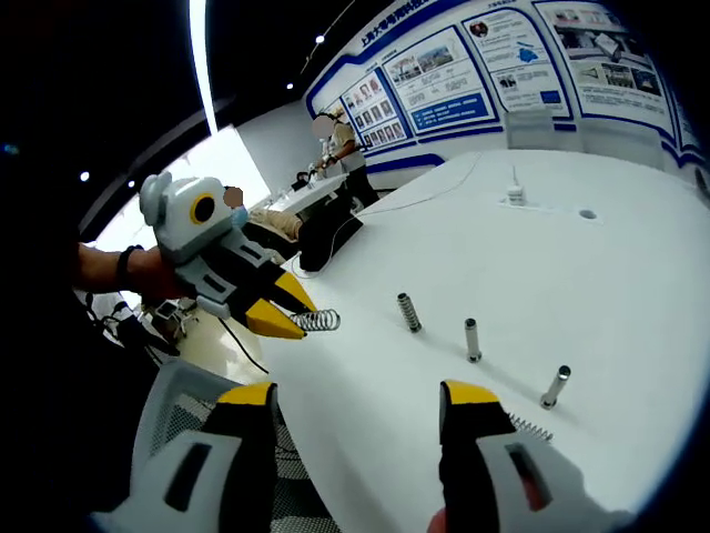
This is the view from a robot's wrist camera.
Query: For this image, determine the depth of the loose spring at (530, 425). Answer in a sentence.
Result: From the lens, the loose spring at (530, 425) is about 5.0 in away.
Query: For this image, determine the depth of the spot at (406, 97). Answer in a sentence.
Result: From the lens, the spot at (406, 97) is about 84.4 in away.
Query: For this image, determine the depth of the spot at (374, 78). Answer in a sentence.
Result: From the lens, the spot at (374, 78) is about 88.5 in away.
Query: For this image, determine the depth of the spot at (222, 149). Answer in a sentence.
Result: From the lens, the spot at (222, 149) is about 135.4 in away.
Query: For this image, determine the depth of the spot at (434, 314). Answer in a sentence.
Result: From the lens, the spot at (434, 314) is about 11.7 in away.
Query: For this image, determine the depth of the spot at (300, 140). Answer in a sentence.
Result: From the lens, the spot at (300, 140) is about 163.1 in away.
